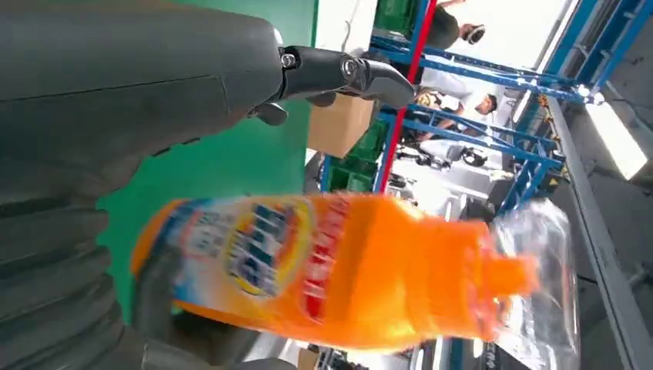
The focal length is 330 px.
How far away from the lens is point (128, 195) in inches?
14.86

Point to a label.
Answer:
(254, 251)

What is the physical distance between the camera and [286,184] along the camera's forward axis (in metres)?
0.851

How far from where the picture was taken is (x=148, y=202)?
40.9 cm

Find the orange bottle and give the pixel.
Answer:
[332, 270]
